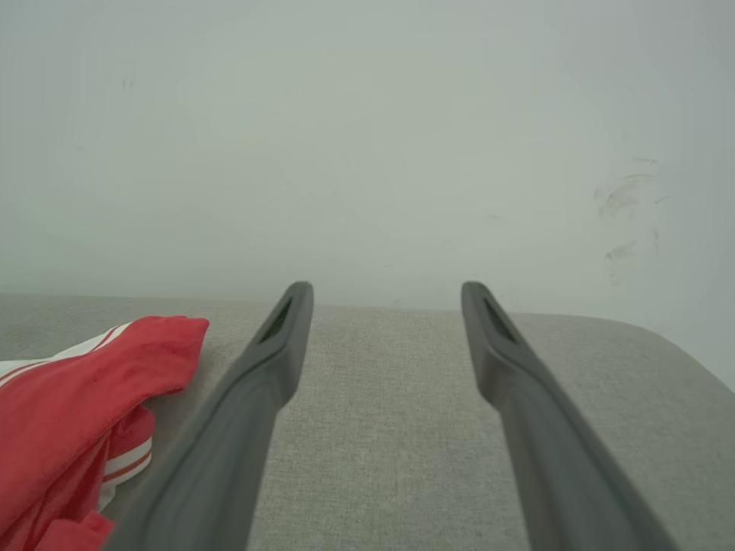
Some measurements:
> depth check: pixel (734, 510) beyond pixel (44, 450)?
yes
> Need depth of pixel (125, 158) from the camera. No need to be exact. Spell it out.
twenty-three inches
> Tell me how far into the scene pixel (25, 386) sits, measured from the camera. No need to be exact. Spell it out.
eight inches
